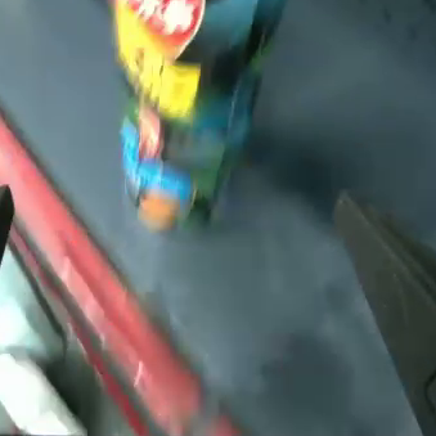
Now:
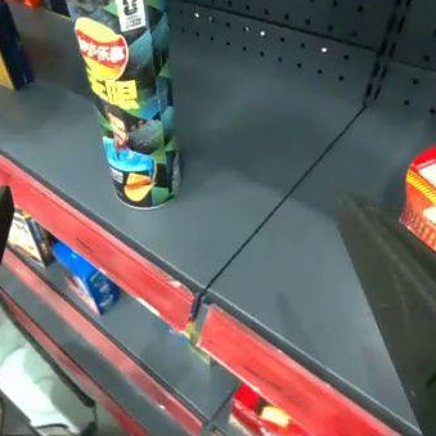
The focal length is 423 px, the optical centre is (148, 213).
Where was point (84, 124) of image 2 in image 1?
[106, 66]
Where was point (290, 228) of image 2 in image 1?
[361, 317]
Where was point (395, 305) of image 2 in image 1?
on the gripper
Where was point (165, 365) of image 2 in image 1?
hidden
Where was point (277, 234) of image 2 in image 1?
[341, 322]
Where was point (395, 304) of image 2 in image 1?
on the gripper
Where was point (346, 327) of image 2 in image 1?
out of view
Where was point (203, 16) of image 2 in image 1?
out of view
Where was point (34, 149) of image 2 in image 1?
[29, 90]
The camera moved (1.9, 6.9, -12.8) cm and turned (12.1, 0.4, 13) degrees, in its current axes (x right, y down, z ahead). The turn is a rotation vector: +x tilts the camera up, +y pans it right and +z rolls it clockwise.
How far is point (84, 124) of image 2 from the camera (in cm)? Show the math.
In image 1: (106, 66)
Lens distortion: small
Without the rotation = (106, 66) rotated by (-12.1, -0.4, -13) degrees = (84, 172)
Shift in y = 172 - 124 = 48 px
Pixels from centre = 172 - 213 = -41 px
Depth = (focal length * move down - pixels from centre * move ahead) / shift = (423 * 6.9 - (-41) * (-12.8)) / 48 = (2918.7 - 524.8) / 48 = 2393.9 / 48 = 49.9 cm
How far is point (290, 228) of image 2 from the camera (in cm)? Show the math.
In image 1: (361, 317)
Lens distortion: small
Without the rotation = (361, 317) rotated by (-12.1, -0.4, -13) degrees = (401, 361)
Shift in y = 361 - 228 = 133 px
Pixels from centre = 361 - 213 = 148 px
Depth = (focal length * move down - pixels from centre * move ahead) / shift = (423 * 6.9 - 148 * (-12.8)) / 133 = (2918.7 - (-1894.4)) / 133 = 4813.1 / 133 = 36.2 cm
